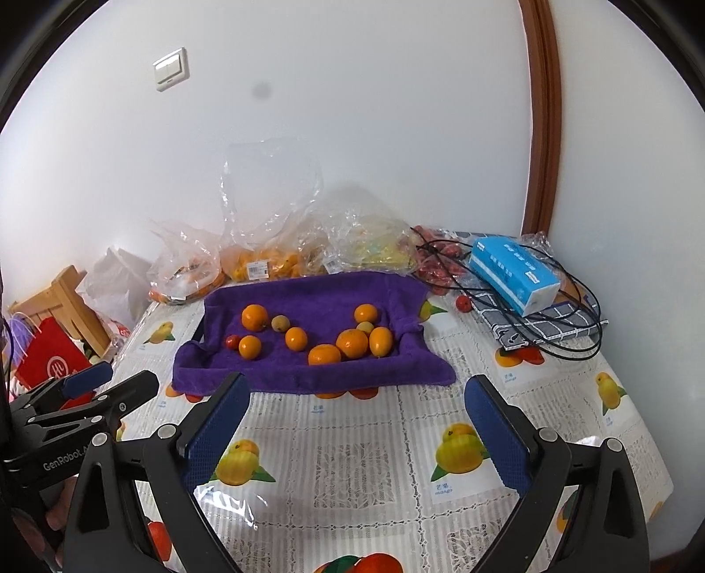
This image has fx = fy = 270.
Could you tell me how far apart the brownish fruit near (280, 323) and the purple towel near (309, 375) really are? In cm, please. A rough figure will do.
I get 12 centimeters.
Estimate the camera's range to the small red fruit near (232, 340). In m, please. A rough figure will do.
The small red fruit near (232, 340) sits about 0.38 meters away.
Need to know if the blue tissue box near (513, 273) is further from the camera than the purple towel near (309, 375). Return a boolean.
True
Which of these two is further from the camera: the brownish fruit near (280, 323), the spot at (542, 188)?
Probably the spot at (542, 188).
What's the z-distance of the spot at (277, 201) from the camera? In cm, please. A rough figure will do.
The spot at (277, 201) sits about 41 centimeters away.
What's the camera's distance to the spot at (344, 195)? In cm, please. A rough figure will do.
It's about 55 centimeters away.
